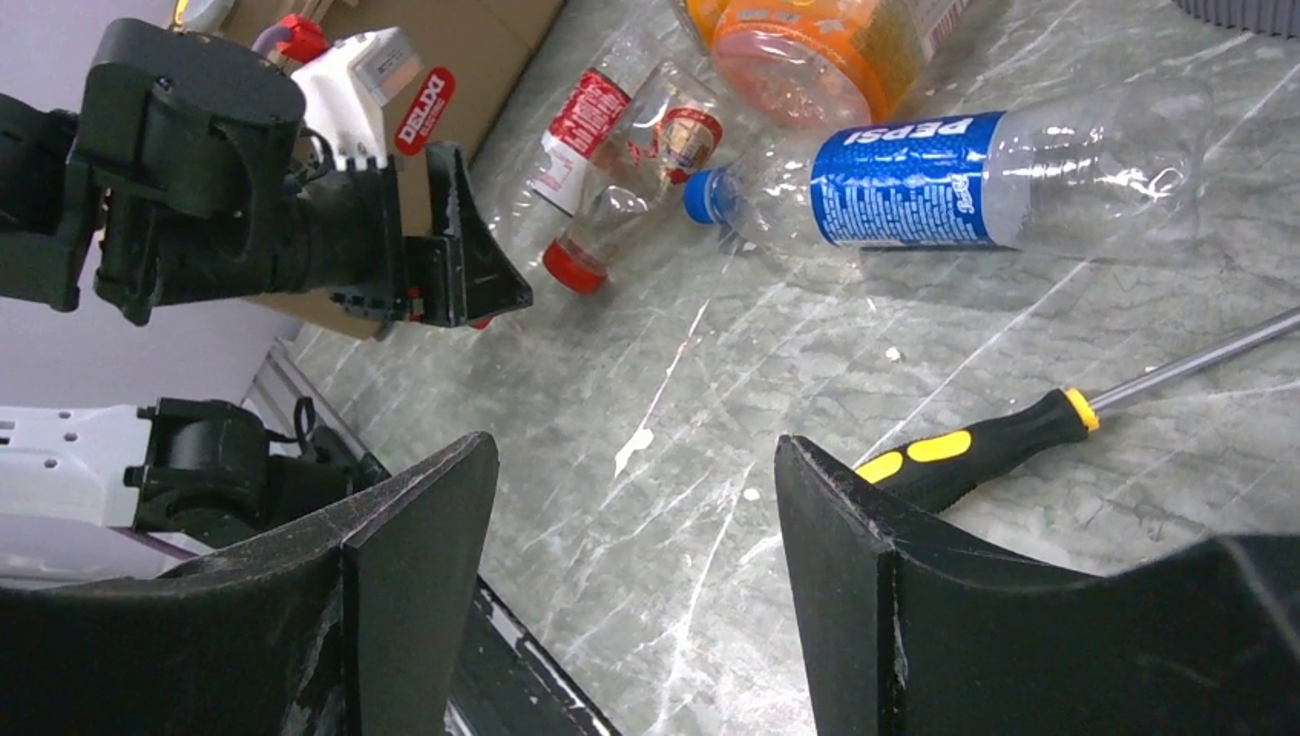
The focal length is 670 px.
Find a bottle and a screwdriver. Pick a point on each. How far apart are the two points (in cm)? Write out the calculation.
Bottle: pixel (1063, 177), depth: about 23.2 cm
Screwdriver: pixel (928, 471), depth: about 25.4 cm
Difference in the image plane: about 11.4 cm
Depth difference = 25.4 - 23.2 = 2.2 cm
Distance = sqrt(difference in the image plane^2 + depth difference^2) = sqrt(11.4^2 + 2.2^2) = 11.6 cm
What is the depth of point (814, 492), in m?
0.111
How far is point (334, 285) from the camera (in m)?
0.359
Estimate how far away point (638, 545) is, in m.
0.355
